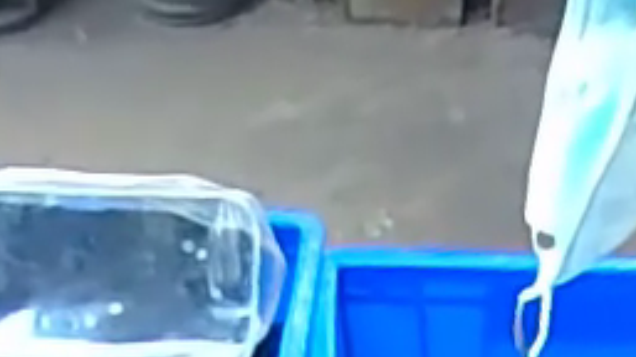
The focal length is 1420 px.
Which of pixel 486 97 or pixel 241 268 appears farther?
pixel 486 97

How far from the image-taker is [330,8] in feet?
7.666

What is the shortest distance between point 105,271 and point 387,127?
1.408m

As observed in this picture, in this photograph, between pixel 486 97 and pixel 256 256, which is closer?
pixel 256 256

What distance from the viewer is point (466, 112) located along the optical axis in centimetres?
214.4

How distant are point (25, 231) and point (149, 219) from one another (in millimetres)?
69

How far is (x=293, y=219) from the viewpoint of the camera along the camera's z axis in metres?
0.841

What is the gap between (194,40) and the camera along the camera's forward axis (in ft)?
7.448

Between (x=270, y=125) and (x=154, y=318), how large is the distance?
4.535ft

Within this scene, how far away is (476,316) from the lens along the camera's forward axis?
0.821 meters

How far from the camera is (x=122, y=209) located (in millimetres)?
813

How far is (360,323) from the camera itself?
32.86 inches

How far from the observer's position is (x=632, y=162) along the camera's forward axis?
0.519 m

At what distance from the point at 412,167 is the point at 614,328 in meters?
1.335

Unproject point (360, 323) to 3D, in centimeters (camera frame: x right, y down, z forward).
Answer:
(2.5, 8.5, 83.5)

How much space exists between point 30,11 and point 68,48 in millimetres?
83

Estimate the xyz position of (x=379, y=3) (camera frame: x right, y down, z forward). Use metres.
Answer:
(0.101, -0.285, 2.307)

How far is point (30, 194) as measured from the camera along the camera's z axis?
2.638ft

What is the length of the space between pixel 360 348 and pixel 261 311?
68 millimetres

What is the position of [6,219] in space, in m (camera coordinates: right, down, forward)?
(-0.175, 0.023, 0.805)
